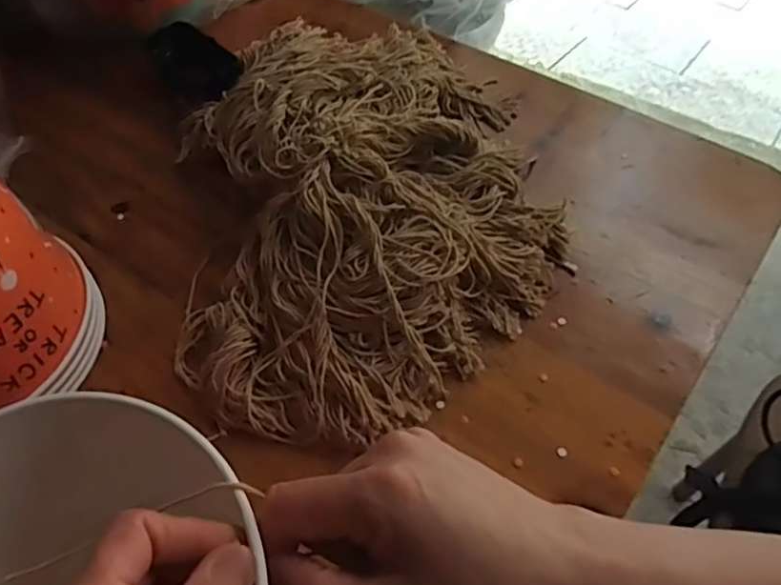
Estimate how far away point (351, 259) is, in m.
0.419
